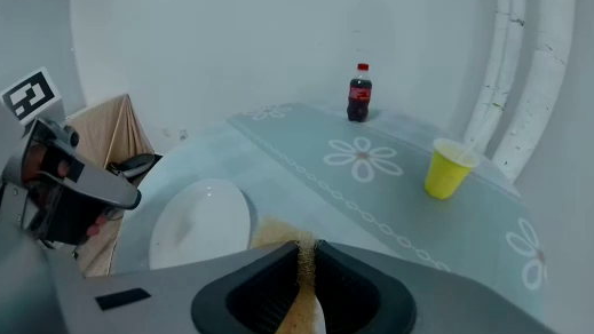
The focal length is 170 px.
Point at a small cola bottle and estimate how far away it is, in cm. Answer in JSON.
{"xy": [361, 93], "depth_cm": 43.4}
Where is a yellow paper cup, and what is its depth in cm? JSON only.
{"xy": [448, 168], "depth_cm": 20.1}
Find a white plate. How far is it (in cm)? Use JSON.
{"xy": [197, 220], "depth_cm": 19.7}
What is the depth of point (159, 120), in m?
1.22
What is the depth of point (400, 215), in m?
0.21
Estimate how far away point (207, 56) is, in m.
0.83
